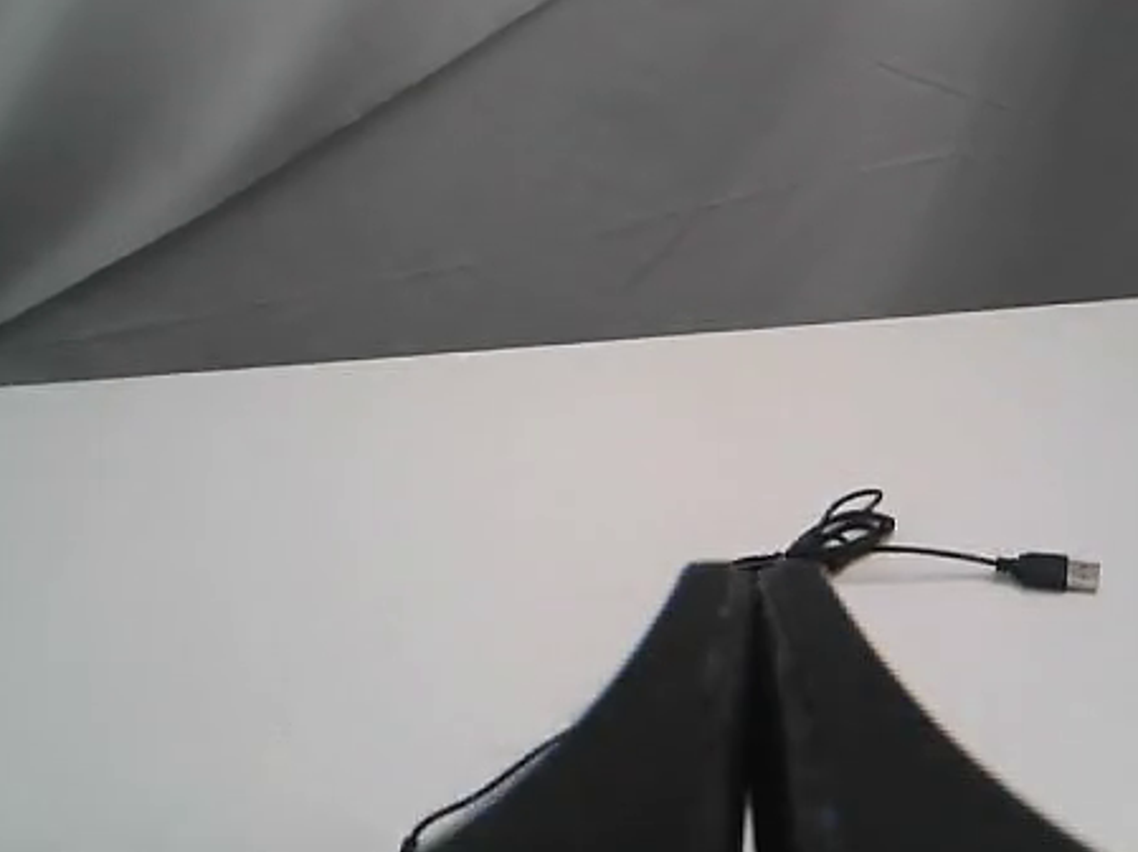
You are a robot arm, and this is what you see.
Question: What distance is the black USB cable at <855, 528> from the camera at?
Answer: 542 mm

